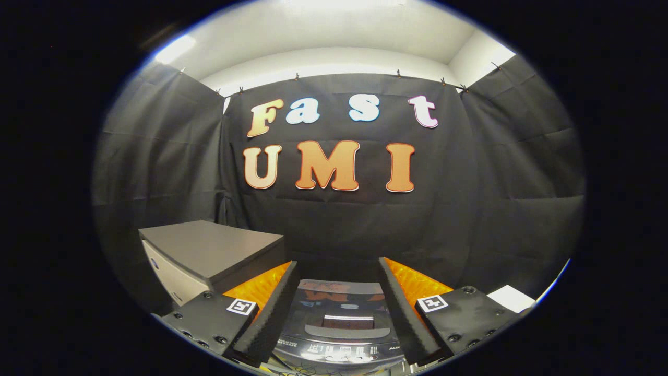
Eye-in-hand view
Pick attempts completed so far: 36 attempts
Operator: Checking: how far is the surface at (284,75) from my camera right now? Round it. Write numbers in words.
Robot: One hundred sixteen centimetres.
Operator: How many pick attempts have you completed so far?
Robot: I have completed 36 pick attempts so far.
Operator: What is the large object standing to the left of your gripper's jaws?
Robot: It is a grey cabinet-like box with a flat top.
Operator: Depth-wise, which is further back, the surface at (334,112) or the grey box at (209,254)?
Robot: The surface at (334,112).
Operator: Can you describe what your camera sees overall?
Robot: I see a space hung with black curtains, with large colourful letters fixed to the one at the back. In front of me are my gripper's two jaws with orange parts, with a dark, shiny machine between them and a grey cabinet-like box to the left. A pale ceiling with a light shows above the curtains.
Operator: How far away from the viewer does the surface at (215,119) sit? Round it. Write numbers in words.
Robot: One hundred six centimetres.
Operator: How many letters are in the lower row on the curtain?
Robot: There are three letters in the lower row.
